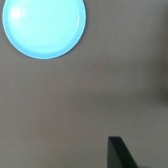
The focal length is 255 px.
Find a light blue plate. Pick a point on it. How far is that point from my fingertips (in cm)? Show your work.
Where the fingertips would meet: at (32, 150), depth ≈ 16.4 cm
Light blue plate: at (44, 16), depth ≈ 57.9 cm
Forward = object depth - fingertip depth = 57.9 - 16.4 = 41.5 cm
Right of the fingertips ≈ 0.0 cm
Down from the fingertips ≈ -14.8 cm
Distance = √(forward² + right² + down²) = √(41.5² + 0.0² + (-14.8)²) = 44.1 cm
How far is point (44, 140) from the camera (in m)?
0.611
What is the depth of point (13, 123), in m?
0.608
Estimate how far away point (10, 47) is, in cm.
59.2
